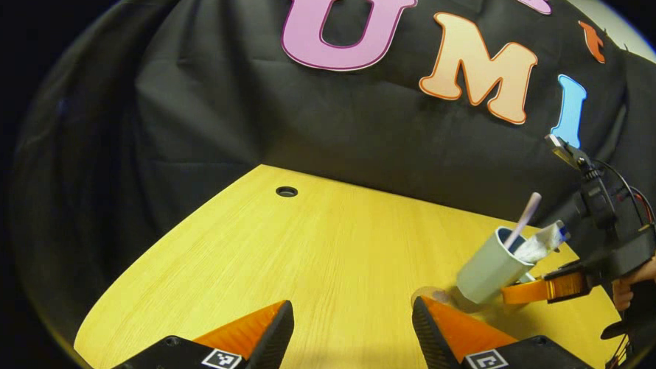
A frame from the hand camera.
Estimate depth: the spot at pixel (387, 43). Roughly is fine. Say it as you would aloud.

Eighteen inches

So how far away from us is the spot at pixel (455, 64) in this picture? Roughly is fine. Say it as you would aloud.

Eighteen inches

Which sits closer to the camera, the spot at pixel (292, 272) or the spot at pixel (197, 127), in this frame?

The spot at pixel (292, 272)

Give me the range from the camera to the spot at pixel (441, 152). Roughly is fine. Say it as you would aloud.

Twenty-two inches

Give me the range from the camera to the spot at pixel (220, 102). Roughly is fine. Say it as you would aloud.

Twenty-two inches

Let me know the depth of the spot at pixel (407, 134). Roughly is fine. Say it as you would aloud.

Twenty-two inches

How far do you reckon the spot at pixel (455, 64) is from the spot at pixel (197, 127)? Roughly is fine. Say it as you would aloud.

Twenty-seven inches

